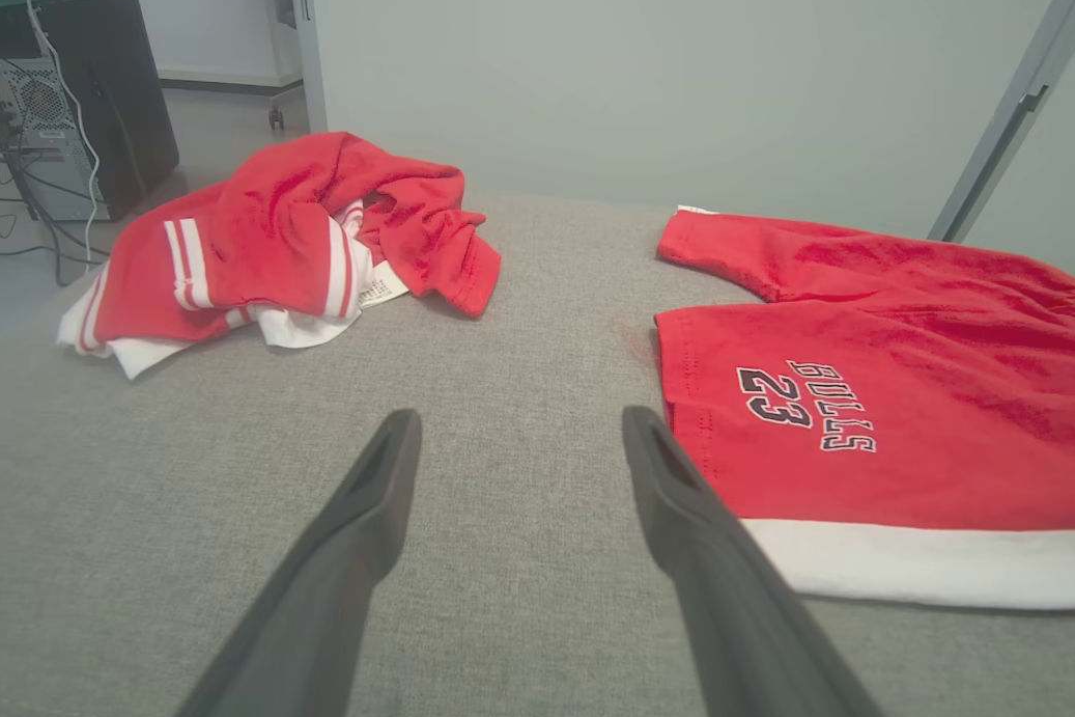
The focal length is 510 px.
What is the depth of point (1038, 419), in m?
0.24
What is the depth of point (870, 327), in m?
0.28
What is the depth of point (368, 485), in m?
0.08
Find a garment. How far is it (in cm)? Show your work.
Location: (264, 250)
Edge pixels: (98, 278), (466, 212)
Span in the image = √((466 − 98)² + (278 − 212)²) = 374 px
Physical span ≈ 20.4 cm
Distance from the camera = focal length × physical span / span in the image = 510 × 20.4 / 374 = 27.8 cm
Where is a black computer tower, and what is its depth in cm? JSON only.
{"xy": [94, 27], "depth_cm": 106.0}
